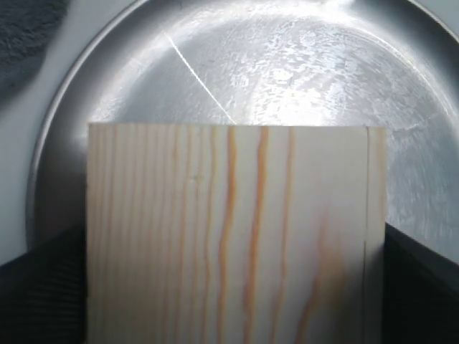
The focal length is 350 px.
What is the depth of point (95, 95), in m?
0.173
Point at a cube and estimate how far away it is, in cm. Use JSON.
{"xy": [230, 237], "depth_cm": 8.7}
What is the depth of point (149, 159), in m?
0.086
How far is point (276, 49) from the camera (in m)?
0.198
